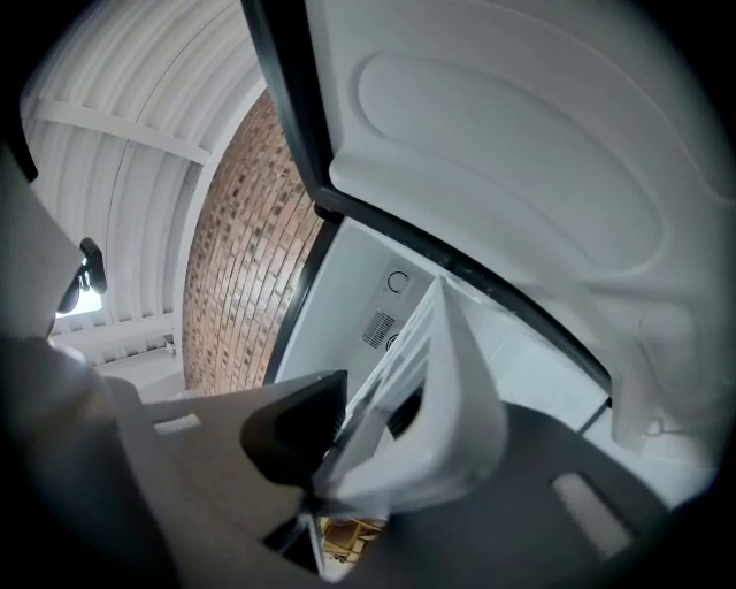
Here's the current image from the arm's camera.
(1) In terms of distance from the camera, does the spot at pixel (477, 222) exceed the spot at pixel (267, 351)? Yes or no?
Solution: No
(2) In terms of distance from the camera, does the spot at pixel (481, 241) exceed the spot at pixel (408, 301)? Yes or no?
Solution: No
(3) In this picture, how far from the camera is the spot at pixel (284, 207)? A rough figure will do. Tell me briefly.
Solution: The camera sees the spot at pixel (284, 207) at a depth of 612 millimeters.
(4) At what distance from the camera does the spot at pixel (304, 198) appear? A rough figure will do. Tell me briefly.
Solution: The camera is separated from the spot at pixel (304, 198) by 584 millimeters.
